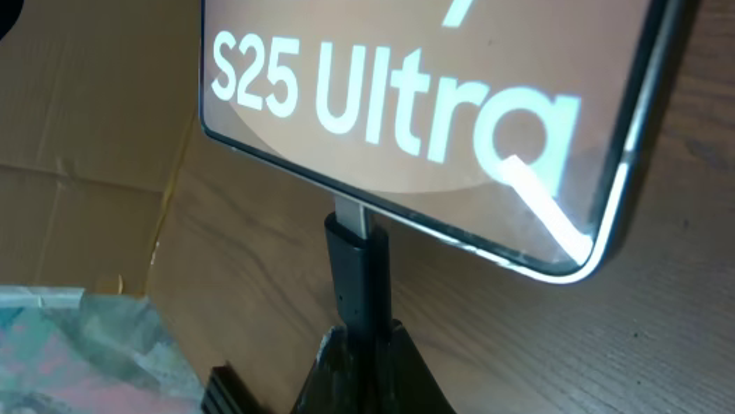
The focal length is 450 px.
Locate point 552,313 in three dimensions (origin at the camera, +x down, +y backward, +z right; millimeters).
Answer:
(73, -314, 126)

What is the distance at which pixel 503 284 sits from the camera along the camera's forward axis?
343 millimetres

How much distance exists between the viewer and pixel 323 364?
3.11 inches

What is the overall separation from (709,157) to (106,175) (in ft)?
2.786

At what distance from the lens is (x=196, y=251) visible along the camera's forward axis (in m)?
0.739

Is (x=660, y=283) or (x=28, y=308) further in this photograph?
(x=28, y=308)

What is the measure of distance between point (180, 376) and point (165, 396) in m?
0.052

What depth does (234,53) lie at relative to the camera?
0.086 m

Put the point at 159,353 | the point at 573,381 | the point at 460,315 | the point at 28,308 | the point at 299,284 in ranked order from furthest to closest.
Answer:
the point at 159,353 > the point at 28,308 > the point at 299,284 > the point at 460,315 > the point at 573,381

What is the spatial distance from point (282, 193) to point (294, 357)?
0.199 metres

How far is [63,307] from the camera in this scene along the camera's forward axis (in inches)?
32.23

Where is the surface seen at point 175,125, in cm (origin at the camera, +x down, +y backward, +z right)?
(-15.4, -83.4, -36.0)

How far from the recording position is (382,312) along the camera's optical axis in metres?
0.088

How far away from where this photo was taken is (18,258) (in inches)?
29.40

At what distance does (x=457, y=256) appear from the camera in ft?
1.235

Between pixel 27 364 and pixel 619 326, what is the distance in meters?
0.959

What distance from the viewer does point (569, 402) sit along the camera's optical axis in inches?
11.74

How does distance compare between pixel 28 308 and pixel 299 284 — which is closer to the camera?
pixel 299 284

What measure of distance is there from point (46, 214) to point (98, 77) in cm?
25.1

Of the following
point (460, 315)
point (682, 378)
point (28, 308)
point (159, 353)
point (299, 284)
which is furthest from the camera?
point (159, 353)

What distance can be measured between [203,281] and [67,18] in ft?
1.499

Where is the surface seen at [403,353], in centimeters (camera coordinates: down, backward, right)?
(2.5, -7.9, 0.6)

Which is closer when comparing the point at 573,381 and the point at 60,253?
the point at 573,381
